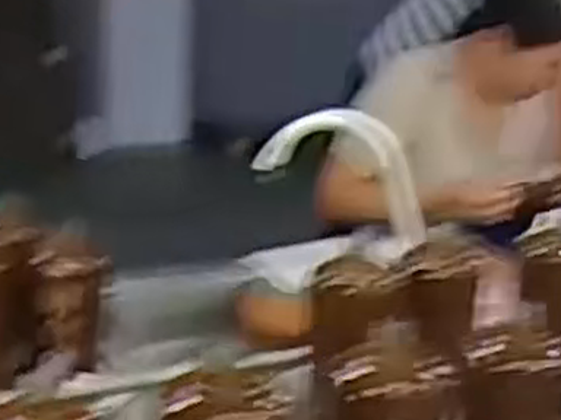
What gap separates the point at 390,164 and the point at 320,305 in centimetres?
44.9

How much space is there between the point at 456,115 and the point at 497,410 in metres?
0.98

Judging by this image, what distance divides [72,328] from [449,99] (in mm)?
819

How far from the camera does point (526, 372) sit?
0.81 meters

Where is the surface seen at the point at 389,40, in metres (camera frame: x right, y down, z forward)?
(0.209, -0.326, 2.127)

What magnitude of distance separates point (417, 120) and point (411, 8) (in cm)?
42.2

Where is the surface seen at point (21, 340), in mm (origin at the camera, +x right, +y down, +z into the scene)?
(-261, 132, 1117)

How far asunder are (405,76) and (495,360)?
993mm

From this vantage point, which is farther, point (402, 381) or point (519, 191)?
point (519, 191)

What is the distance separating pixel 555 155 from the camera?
6.504 ft

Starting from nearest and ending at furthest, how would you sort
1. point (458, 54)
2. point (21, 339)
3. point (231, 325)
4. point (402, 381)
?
point (402, 381) < point (21, 339) < point (231, 325) < point (458, 54)

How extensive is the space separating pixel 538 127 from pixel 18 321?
1133 millimetres

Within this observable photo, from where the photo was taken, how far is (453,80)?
5.647 ft

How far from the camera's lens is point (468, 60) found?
171.8 centimetres

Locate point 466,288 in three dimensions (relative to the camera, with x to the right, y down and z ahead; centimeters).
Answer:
(18.0, 7.5, 105.6)

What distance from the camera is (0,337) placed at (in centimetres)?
111.0

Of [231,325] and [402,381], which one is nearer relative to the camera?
[402,381]

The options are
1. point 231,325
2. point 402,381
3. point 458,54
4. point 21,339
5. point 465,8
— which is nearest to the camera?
point 402,381

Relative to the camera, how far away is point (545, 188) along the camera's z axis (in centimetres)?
172.8

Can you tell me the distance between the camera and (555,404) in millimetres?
816

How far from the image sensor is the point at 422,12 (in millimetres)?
2062

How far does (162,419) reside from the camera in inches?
27.82

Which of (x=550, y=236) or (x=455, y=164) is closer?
(x=550, y=236)
